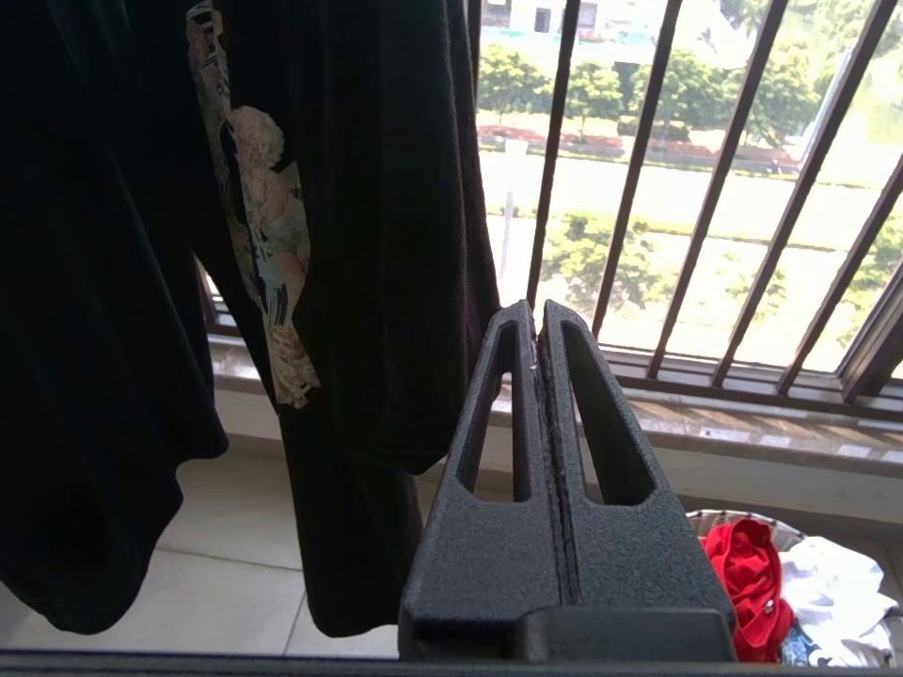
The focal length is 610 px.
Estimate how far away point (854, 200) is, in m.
0.939
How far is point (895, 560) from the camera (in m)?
1.281
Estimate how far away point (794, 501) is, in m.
1.275
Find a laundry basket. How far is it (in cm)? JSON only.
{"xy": [787, 537], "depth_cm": 94.9}
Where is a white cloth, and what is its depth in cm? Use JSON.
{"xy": [830, 574], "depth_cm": 87.7}
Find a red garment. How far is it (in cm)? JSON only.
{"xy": [737, 543], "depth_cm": 88.7}
